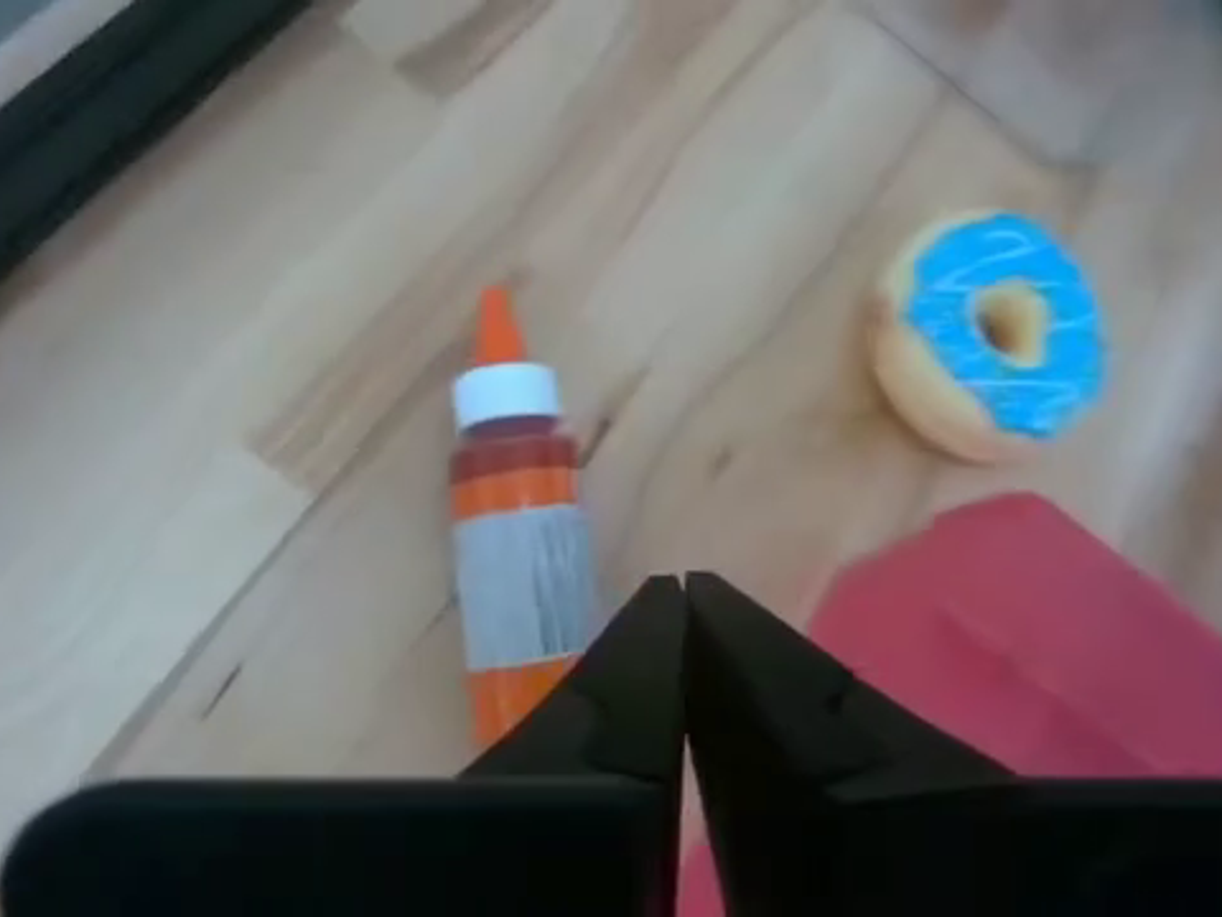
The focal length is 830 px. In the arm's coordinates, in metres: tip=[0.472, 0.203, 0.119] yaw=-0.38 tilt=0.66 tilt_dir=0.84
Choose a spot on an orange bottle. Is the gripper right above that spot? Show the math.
Orange bottle: pixel (515, 531)
Where the gripper would land: (558, 647)
Offset right in the image ≈ -0.011 m
Offset up in the image ≈ 0.027 m
Image right, in the arm's axes = (cos(yaw), sin(yaw)) = (cos(-0.38), sin(-0.38)) = (0.929, -0.371)
Image up, in the arm's axes = (-sin(yaw), cos(yaw)) = (0.371, 0.929)
Move = offset right * image right + offset up * image up = -0.011 * (0.929, -0.371) + 0.027 * (0.371, 0.929) = (0.000, 0.029) m
Goal = tip + move = (0.472, 0.203) + (0.000, 0.029) = (0.472, 0.232) m
Distance to move = sqrt(0.000^2 + 0.029^2) = 0.029 m
Lined up (within 0.02 m)? 0.029 >= 0.02, so no
